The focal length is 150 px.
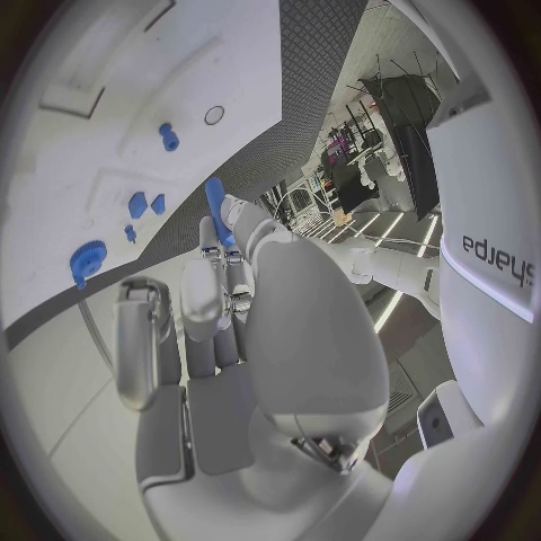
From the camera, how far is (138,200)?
0.14m

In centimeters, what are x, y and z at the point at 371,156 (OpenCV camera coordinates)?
(160.6, -137.8, 170.6)

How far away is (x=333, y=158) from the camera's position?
6.401 feet

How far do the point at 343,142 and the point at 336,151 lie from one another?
0.16m

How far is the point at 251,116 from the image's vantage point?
0.16 meters

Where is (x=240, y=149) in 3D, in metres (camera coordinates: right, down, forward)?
(-0.042, -0.164, 0.225)

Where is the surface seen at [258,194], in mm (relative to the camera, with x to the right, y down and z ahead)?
(-26, -243, 579)

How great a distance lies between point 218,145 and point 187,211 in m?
0.17

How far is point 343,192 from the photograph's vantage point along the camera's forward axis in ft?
8.04

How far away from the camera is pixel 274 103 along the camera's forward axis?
0.16 m

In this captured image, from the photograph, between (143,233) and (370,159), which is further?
(370,159)

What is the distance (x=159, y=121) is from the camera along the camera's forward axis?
86 mm

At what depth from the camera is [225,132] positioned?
159 millimetres

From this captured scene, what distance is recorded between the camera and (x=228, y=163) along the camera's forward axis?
0.807 ft

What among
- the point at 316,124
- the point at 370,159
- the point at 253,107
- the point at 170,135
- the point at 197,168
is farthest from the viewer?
the point at 370,159

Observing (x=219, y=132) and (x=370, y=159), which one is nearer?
(x=219, y=132)

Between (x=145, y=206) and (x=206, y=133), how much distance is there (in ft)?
0.33

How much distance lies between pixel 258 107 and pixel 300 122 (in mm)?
135

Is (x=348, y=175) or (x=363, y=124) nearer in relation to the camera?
(x=363, y=124)

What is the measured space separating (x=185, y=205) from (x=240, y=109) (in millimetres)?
200

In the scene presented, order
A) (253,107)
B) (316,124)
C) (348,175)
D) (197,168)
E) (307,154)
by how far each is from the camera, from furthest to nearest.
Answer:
1. (348,175)
2. (307,154)
3. (316,124)
4. (197,168)
5. (253,107)

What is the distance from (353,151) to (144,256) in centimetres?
261.9

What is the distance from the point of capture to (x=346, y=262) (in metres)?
0.40
